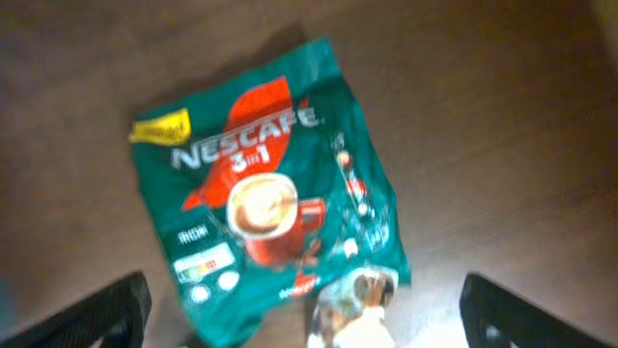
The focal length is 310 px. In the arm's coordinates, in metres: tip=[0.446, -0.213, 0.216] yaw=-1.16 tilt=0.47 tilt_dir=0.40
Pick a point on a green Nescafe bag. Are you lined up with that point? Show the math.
Green Nescafe bag: at (262, 184)
Going straight down, the gripper lands at: (305, 225)
Error right in the picture ≈ -0.034 m
Error up in the picture ≈ 0.031 m
Picture right, in the arm's axes = (cos(yaw), sin(yaw)) = (cos(-1.16), sin(-1.16)) = (0.399, -0.917)
Picture up, in the arm's axes = (-sin(yaw), cos(yaw)) = (0.917, 0.399)
Move = error right * picture right + error up * picture up = -0.034 * (0.399, -0.917) + 0.031 * (0.917, 0.399) = (0.015, 0.044) m
Target = tip + move = (0.446, -0.213) + (0.015, 0.044) = (0.461, -0.169) m
Length of the move = sqrt(0.015^2 + 0.044^2) = 0.046 m
Lined up (within 0.02 m)? 0.046 >= 0.02, so no
